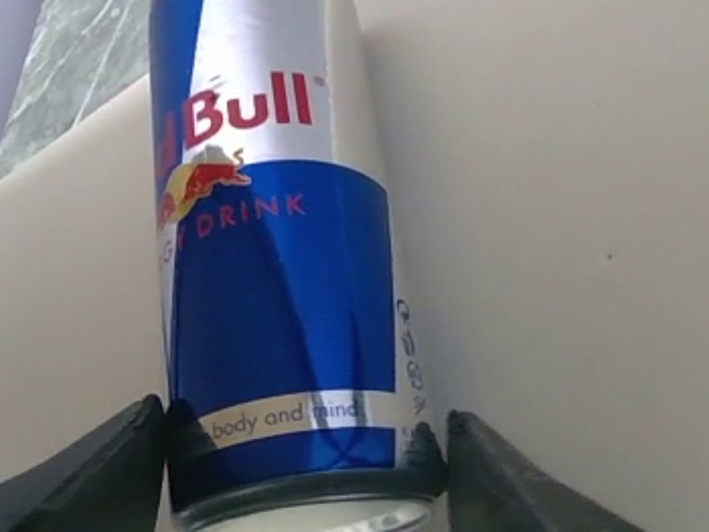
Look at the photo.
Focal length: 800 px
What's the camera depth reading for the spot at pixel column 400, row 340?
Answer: 0.144 m or so.
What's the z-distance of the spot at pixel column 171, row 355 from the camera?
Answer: Estimated at 0.149 m.
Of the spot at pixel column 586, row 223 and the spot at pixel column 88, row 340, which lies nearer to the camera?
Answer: The spot at pixel column 586, row 223.
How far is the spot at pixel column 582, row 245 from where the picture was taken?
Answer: Estimated at 0.155 m.
